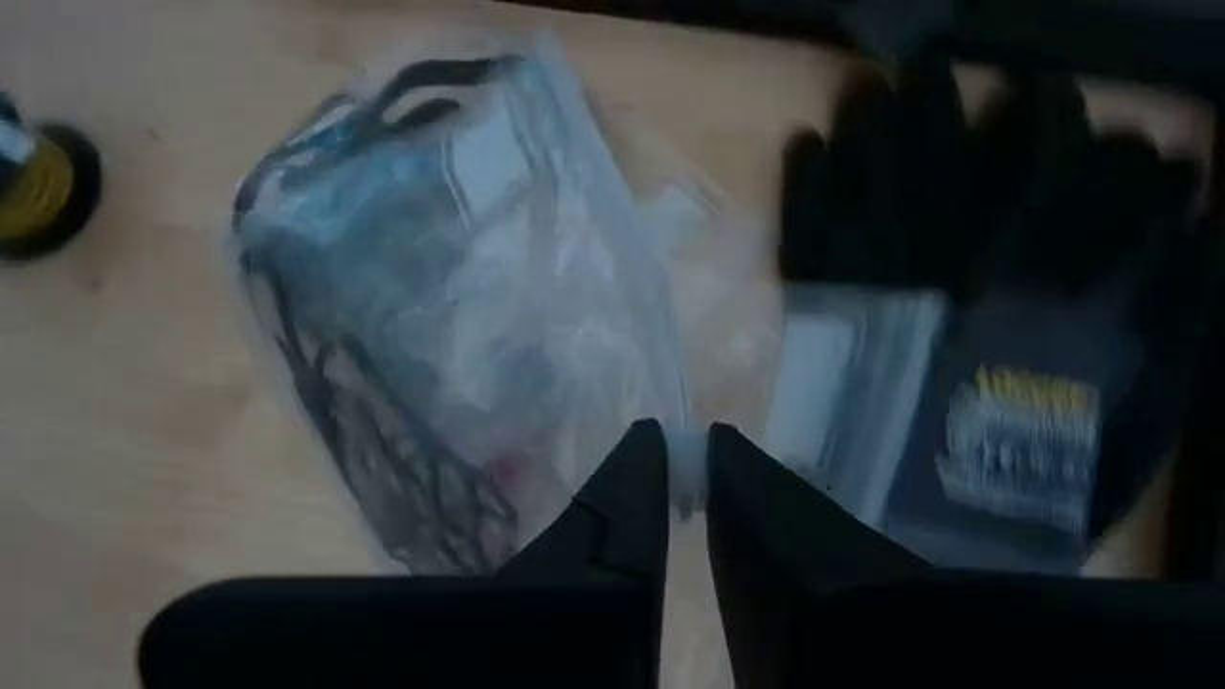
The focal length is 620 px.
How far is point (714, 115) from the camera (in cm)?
24.1
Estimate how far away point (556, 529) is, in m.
0.07
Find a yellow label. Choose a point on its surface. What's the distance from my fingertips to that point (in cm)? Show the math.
Where the fingertips would meet: at (678, 453), depth ~ 10.9 cm
Yellow label: at (1013, 441), depth ~ 18.3 cm
Forward = object depth - fingertip depth = 18.3 - 10.9 = 7.4 cm
Right of the fingertips ~ 10.6 cm
Down from the fingertips ~ 0.9 cm
Distance = sqrt(forward**2 + right**2 + down**2) = sqrt(7.4**2 + 10.6**2 + 0.9**2) = 13.0 cm
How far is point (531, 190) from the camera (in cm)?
22.7
